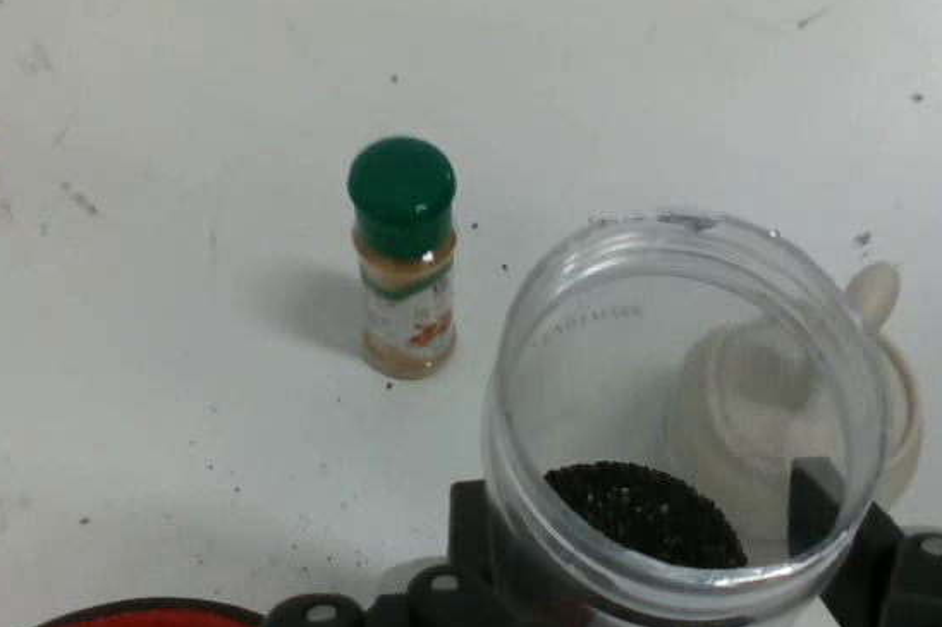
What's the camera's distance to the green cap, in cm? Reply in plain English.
By my estimate, the green cap is 34.5cm from the camera.
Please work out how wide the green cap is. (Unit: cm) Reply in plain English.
The real-world width of the green cap is close to 3.3cm.
